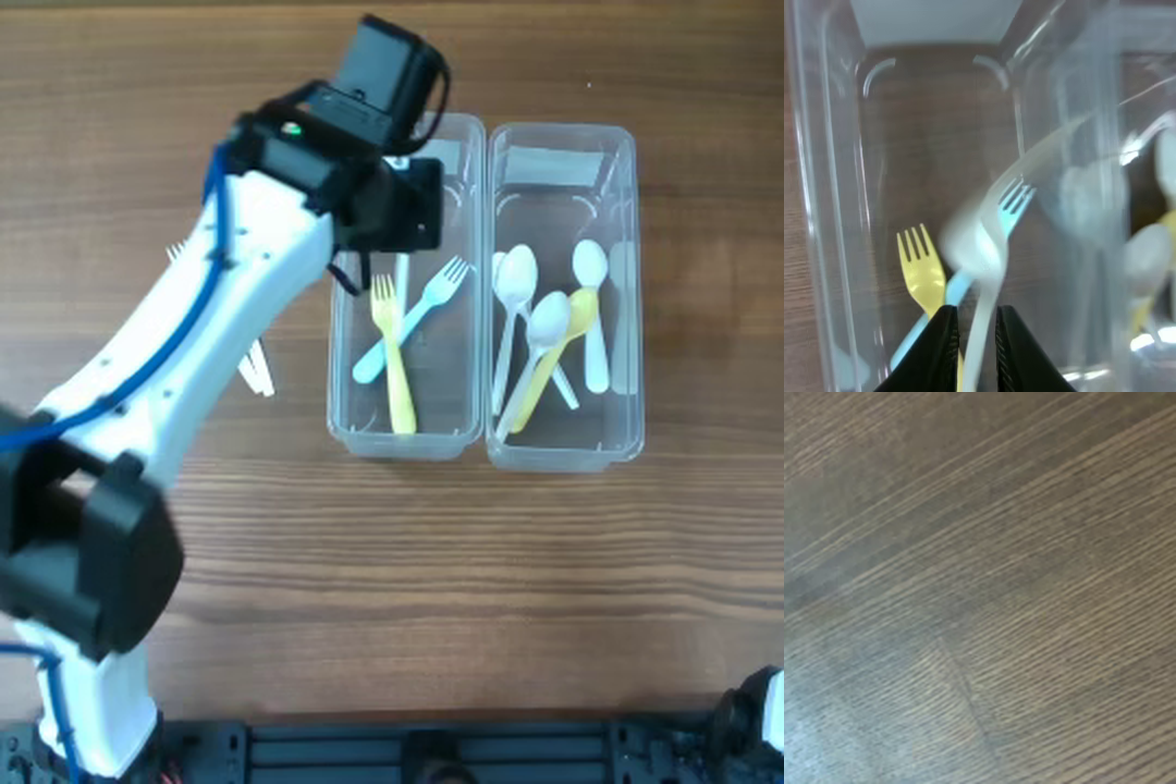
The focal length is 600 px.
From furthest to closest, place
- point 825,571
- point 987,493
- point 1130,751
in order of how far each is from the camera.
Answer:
point 825,571 → point 987,493 → point 1130,751

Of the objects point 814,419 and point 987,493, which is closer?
point 987,493

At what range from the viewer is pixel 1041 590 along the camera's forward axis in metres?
0.264

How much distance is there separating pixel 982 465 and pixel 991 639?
0.260 feet

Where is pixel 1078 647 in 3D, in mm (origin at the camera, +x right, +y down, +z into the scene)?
(43, 25, 258)

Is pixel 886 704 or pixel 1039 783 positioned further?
pixel 886 704

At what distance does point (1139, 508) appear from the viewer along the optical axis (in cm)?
25.2

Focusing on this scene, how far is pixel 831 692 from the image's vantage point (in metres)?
0.294

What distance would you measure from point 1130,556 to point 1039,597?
0.142 feet

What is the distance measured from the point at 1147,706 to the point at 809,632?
16.3 cm

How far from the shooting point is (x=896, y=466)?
28.8 centimetres

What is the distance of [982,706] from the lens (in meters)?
0.271

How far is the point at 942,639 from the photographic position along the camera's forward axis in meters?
0.278

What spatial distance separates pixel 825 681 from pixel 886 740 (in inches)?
1.64

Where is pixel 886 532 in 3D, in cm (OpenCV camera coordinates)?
(-4.3, -2.6, 28.8)

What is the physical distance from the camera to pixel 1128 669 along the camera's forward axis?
251 mm

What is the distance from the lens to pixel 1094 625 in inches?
10.08

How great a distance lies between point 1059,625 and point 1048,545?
0.116 feet

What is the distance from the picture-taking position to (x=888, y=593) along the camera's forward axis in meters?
0.287

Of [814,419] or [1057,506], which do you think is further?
[814,419]

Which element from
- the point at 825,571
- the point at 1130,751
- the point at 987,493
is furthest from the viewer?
the point at 825,571

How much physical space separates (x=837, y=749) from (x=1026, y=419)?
0.177 metres

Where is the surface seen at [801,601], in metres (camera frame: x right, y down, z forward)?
(-0.086, 0.006, 0.301)
